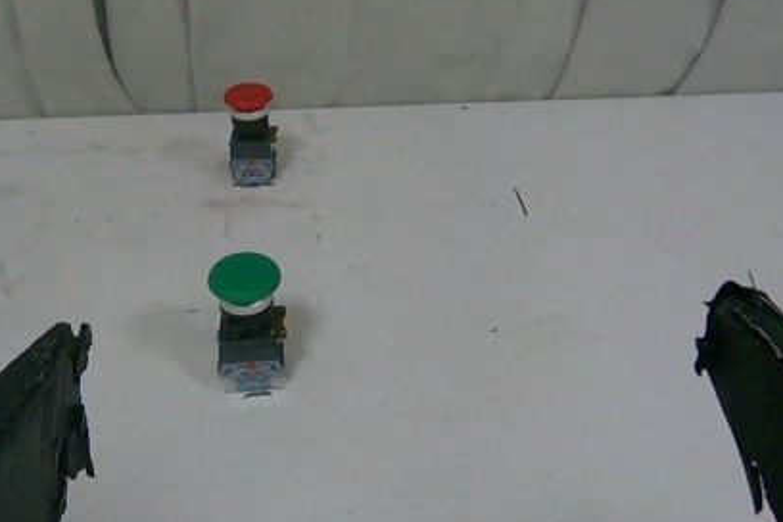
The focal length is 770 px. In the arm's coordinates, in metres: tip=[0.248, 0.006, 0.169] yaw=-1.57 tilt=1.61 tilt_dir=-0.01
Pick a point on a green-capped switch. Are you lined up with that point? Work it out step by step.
Green-capped switch: at (246, 325)
Spot straight below the gripper: below the picture
Error right in the picture ≈ -0.043 m
Error up in the picture ≈ 0.233 m
Picture right, in the arm's axes = (cos(yaw), sin(yaw)) = (cos(-1.57), sin(-1.57)) = (0.001, -1.000)
Picture up, in the arm's axes = (-sin(yaw), cos(yaw)) = (1.000, 0.001)
Move = error right × picture right + error up × picture up = -0.043 × (0.001, -1.000) + 0.233 × (1.000, 0.001) = (0.233, 0.043) m
Target = tip + move = (0.248, 0.006) + (0.233, 0.043) = (0.481, 0.049) m
Length of the move = √(0.233² + 0.043²) = 0.237 m
Lined up (within 0.02 m)? 0.237 ≥ 0.02, so no
